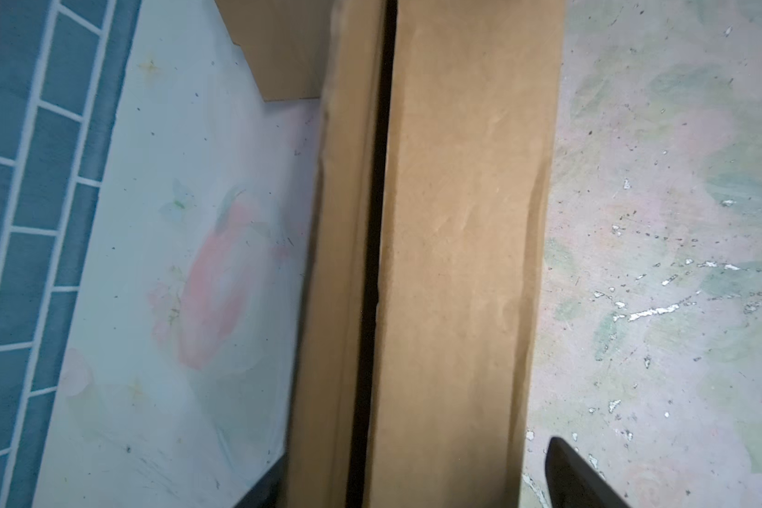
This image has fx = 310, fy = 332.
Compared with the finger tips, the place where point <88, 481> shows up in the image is lower.
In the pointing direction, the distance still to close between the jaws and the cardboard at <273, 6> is 12.0 inches.
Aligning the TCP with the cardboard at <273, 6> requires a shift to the left.
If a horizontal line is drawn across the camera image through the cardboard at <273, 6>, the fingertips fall below it.
